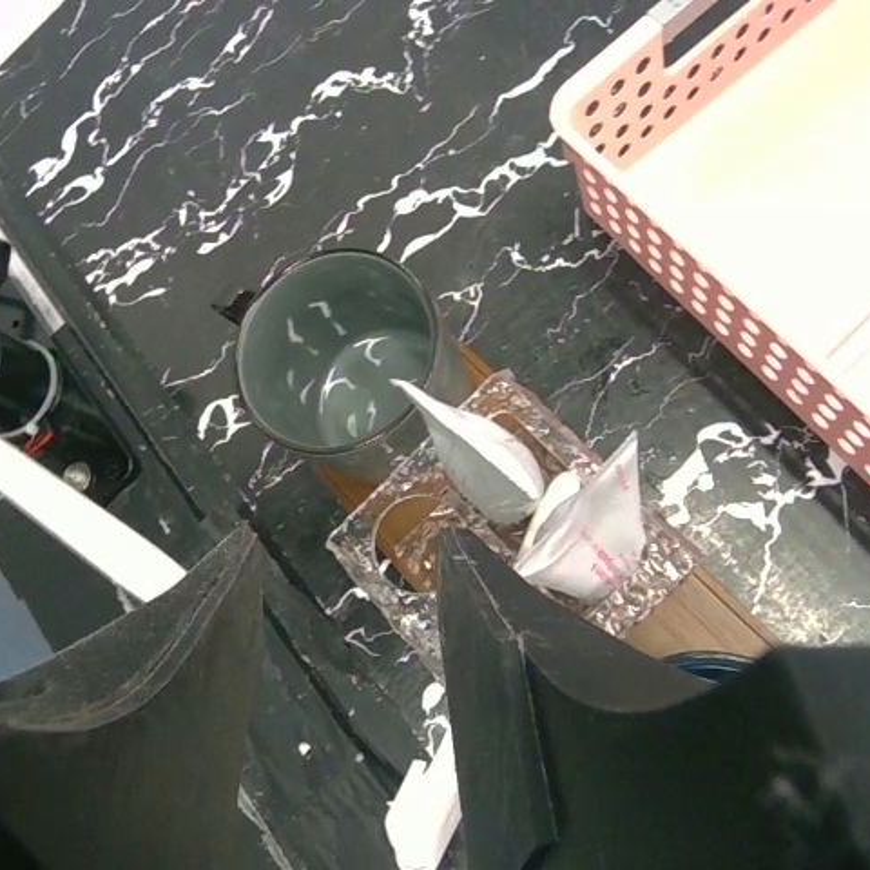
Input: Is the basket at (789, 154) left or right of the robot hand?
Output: right
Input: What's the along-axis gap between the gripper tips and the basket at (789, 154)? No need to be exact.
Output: 277 millimetres
